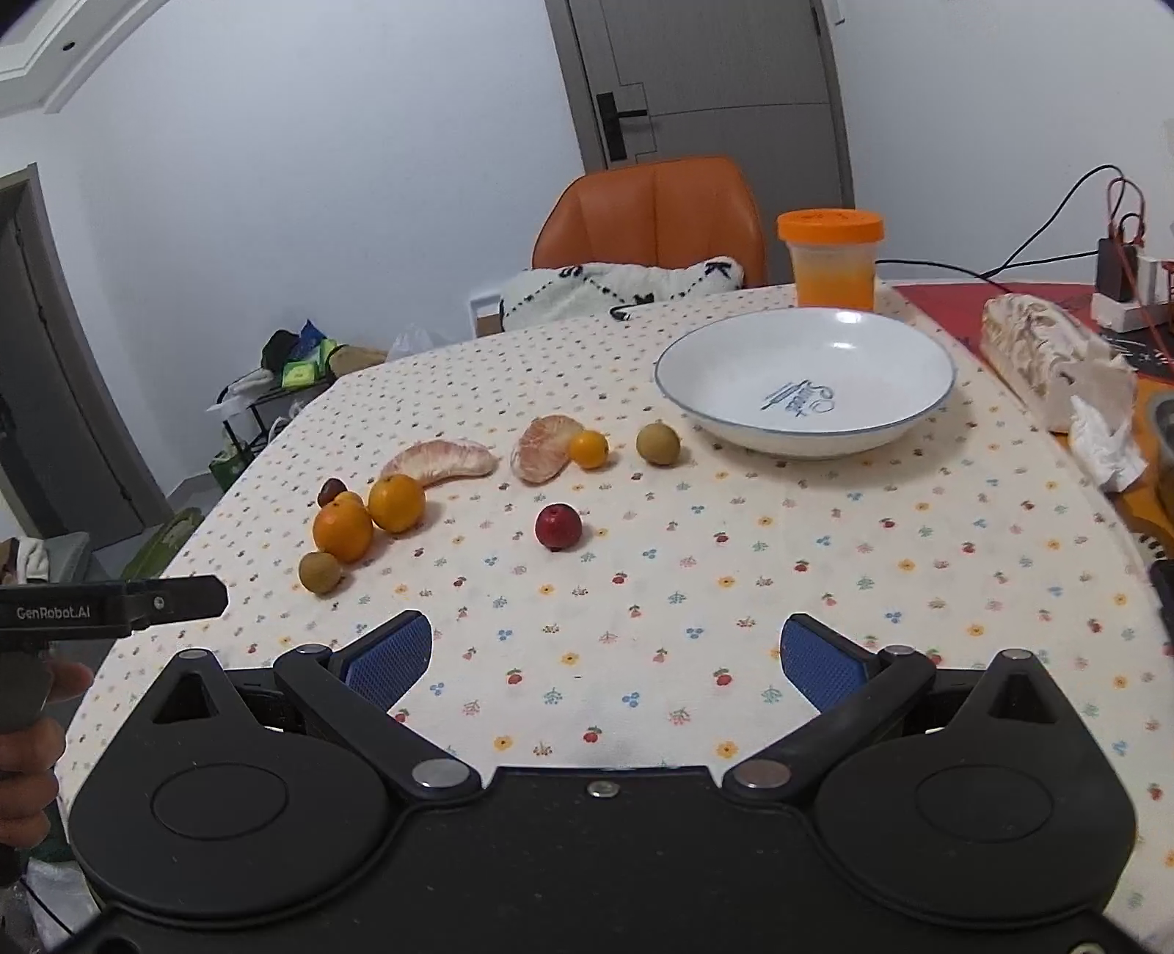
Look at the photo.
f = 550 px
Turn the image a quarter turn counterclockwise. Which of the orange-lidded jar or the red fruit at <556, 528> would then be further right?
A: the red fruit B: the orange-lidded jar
A
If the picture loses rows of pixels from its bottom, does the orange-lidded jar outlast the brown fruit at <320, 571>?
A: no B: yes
B
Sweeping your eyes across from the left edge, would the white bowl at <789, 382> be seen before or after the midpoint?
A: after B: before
A
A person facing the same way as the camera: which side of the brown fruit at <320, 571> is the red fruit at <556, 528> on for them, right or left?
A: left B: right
B
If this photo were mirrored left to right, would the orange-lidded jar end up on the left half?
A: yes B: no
A
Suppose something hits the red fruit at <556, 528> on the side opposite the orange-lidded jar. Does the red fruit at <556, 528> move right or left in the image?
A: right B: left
A
